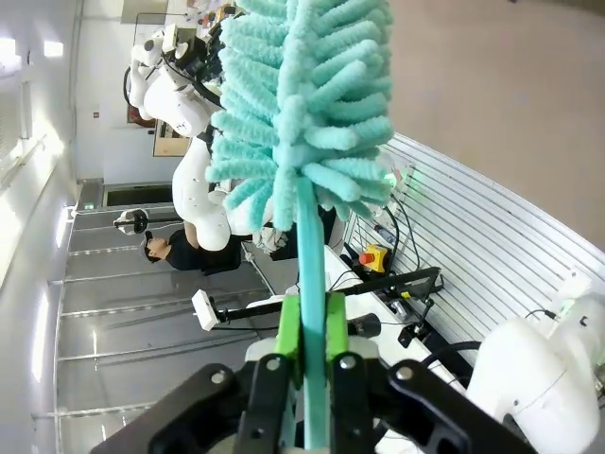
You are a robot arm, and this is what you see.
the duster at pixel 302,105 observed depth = 11.1 centimetres.
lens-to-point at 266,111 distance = 12.1 centimetres.
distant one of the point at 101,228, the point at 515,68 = The point at 101,228.
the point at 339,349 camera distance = 11.2 centimetres.
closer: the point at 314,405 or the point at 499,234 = The point at 314,405.
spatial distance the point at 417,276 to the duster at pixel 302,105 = 75.2 centimetres.
